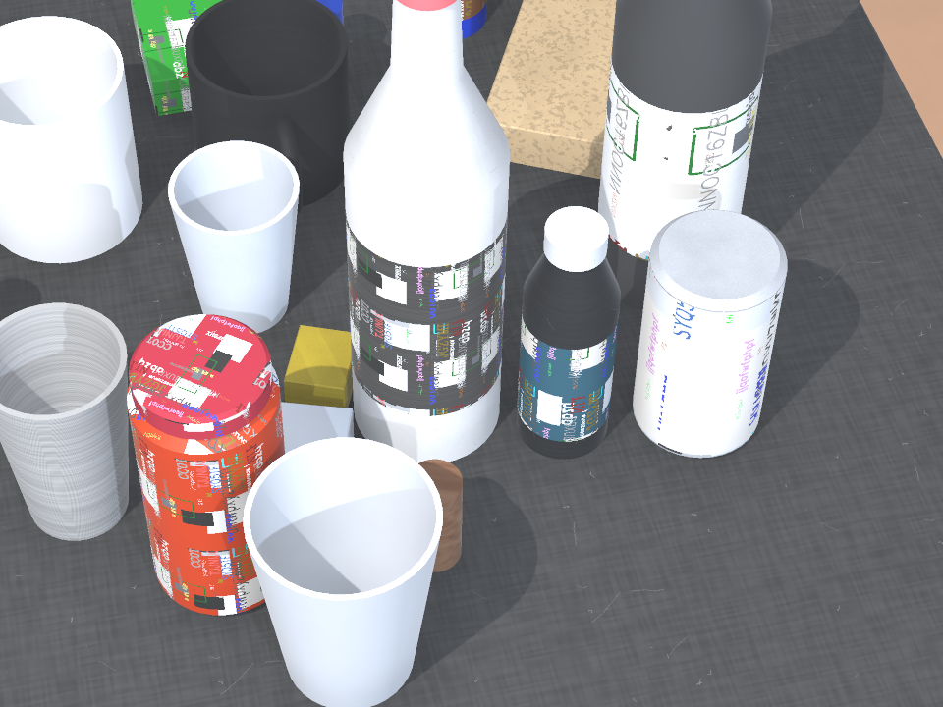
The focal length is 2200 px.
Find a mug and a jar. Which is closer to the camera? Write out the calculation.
Mug: pixel (270, 66), depth ≈ 126.0 cm
Jar: pixel (203, 454), depth ≈ 95.4 cm
Compare the depths: 95.4 < 126.0
Closer to the camera: jar
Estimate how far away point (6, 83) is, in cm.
119.9
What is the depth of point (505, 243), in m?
1.035
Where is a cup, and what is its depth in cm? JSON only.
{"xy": [345, 546], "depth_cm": 103.3}
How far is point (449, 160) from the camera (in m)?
0.966
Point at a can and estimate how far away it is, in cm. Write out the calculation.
Pixel: (707, 332)
Edge pixels: (641, 321), (772, 345)
Size in pixels = √((772 − 641)² + (345 − 321)²) = 133 px
Real size ≈ 6.4 cm
Depth = focal length × real size ÷ size in pixels = 2200 × 6.4 ÷ 133 = 105.9 cm
